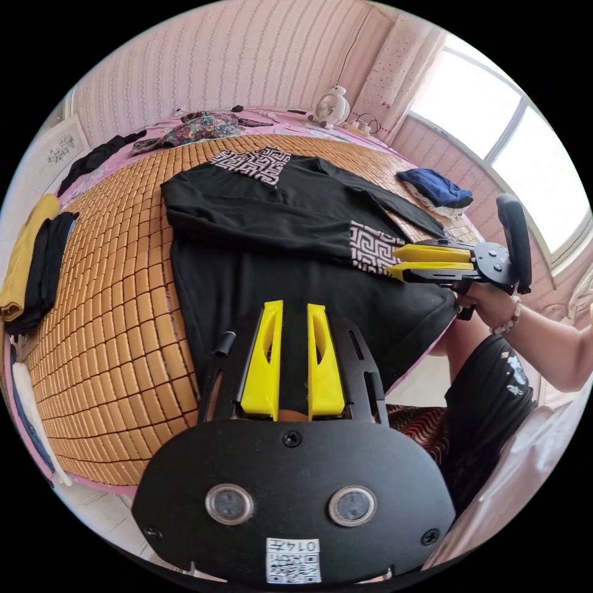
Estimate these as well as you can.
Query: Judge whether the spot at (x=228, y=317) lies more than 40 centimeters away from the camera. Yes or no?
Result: no
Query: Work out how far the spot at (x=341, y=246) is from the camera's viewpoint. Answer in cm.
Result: 27.5 centimeters
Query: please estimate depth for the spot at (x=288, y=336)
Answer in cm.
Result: 20.0 centimeters
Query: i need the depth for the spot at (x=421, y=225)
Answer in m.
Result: 0.391 meters
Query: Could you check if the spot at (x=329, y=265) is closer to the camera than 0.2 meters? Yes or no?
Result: no
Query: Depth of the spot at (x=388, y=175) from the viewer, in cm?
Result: 54.3 centimeters
